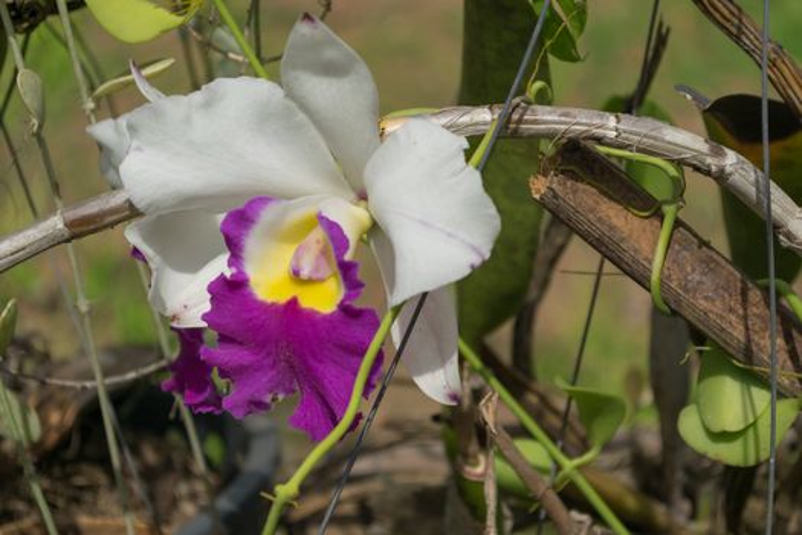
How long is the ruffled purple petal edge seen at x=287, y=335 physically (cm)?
8.1
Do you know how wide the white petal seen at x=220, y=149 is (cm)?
4.4
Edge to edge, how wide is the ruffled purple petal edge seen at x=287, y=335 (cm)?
5.8
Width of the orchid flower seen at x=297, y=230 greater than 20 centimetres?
No
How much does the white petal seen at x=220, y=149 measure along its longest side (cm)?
8.1
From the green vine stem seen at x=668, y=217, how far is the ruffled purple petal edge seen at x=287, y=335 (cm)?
14.4
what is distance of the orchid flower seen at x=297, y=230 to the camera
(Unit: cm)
63.8
